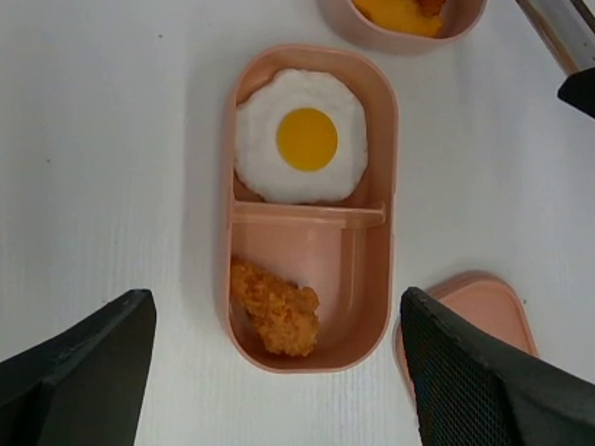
For a two-finger grasp, how wide is the egg, in metres?
0.085 meters
